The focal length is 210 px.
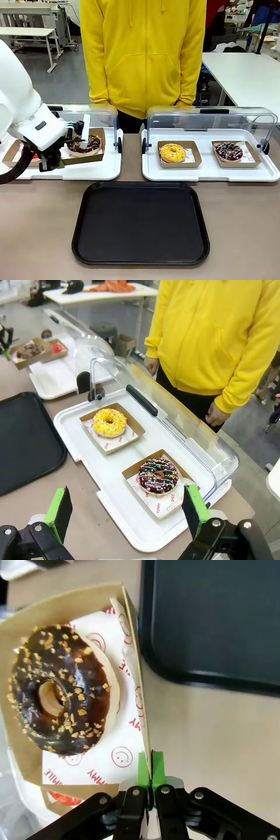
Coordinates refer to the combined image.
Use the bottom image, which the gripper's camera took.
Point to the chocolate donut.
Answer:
[60,698]

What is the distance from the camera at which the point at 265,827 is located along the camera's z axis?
0.07m

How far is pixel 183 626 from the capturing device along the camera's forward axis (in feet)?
0.82

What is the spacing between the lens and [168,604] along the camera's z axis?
24.8 cm

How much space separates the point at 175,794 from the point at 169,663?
0.19 meters

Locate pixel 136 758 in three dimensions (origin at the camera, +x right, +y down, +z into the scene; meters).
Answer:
(-0.003, 0.042, 0.148)

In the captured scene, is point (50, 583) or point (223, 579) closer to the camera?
point (223, 579)

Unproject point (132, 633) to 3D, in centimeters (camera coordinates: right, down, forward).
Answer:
(-0.5, -4.0, 12.3)

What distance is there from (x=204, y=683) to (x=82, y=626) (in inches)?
6.66

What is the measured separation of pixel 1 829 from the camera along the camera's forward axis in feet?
0.74

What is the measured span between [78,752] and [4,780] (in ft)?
1.35

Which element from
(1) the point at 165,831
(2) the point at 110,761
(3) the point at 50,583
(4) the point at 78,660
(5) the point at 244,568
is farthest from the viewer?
(3) the point at 50,583

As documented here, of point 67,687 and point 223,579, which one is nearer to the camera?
point 67,687

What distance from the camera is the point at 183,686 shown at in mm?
267

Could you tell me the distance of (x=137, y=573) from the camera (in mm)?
252

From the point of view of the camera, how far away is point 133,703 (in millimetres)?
139

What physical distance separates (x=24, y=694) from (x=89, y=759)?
6.8 centimetres

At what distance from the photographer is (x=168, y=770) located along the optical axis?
302 millimetres
